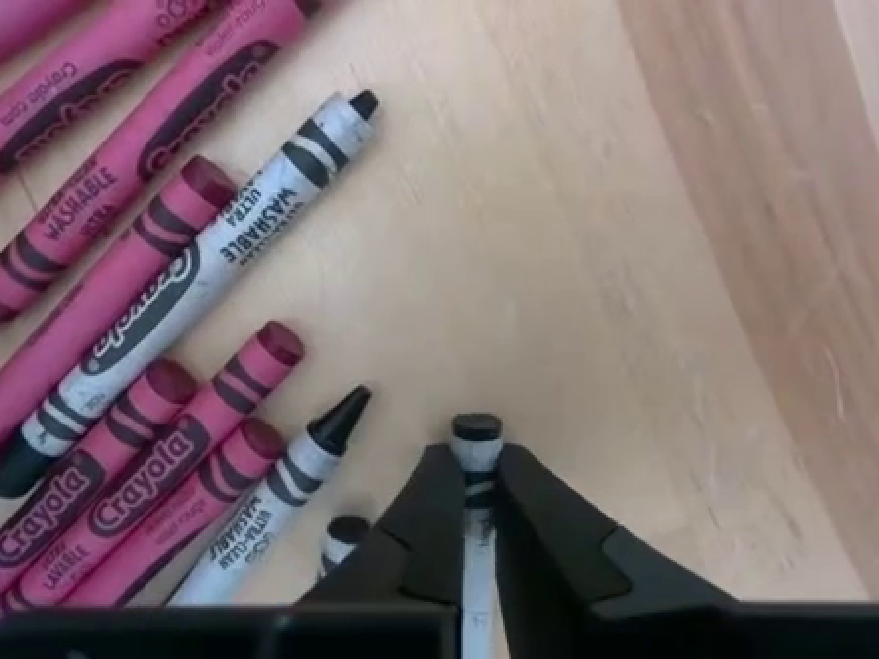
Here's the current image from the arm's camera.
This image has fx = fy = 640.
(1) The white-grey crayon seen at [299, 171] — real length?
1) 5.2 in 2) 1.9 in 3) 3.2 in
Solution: 3
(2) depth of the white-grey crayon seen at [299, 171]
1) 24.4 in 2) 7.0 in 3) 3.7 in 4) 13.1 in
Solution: 3
